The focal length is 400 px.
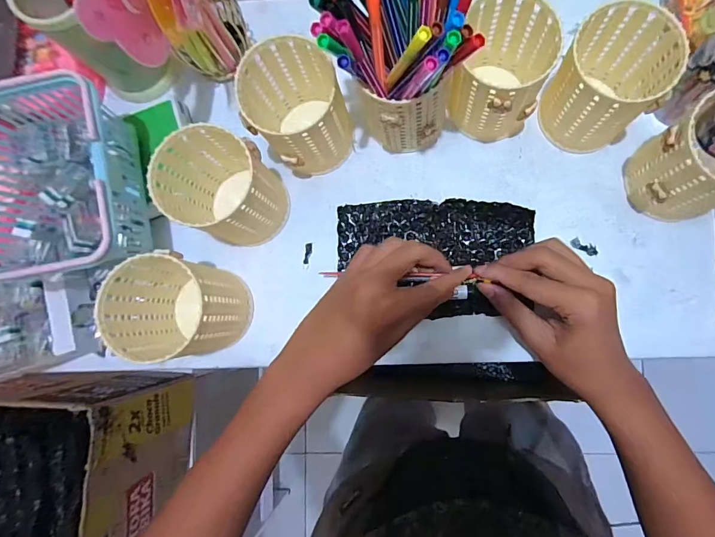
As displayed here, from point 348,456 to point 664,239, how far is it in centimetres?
57.7

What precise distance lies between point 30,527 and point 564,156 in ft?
3.222

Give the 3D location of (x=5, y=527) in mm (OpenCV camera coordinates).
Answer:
(-584, 433, 733)

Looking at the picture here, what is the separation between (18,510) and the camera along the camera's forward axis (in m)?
0.736

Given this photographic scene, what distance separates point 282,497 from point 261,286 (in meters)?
1.255

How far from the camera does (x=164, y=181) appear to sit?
35.4 cm

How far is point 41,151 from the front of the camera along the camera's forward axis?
393 millimetres

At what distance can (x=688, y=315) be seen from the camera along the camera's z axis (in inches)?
13.77

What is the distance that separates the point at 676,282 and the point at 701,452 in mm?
1572

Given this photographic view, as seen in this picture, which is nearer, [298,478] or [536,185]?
[536,185]

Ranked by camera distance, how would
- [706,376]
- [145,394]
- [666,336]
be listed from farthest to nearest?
1. [706,376]
2. [145,394]
3. [666,336]

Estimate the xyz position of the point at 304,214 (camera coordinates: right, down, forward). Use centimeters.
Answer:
(-5.2, -5.6, 41.9)

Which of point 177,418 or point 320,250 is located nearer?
point 320,250

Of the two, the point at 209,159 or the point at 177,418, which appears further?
the point at 177,418

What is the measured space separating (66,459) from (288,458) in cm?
84.2

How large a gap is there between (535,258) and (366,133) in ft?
0.703

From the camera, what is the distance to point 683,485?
0.289 meters

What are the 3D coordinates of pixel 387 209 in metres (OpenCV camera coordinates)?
(0.032, -0.059, 0.402)

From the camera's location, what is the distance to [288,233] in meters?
0.419

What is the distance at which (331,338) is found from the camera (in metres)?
0.321

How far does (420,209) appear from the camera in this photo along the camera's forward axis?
396 mm

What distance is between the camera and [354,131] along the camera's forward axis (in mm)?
420

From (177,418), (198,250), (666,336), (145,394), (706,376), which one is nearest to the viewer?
(666,336)
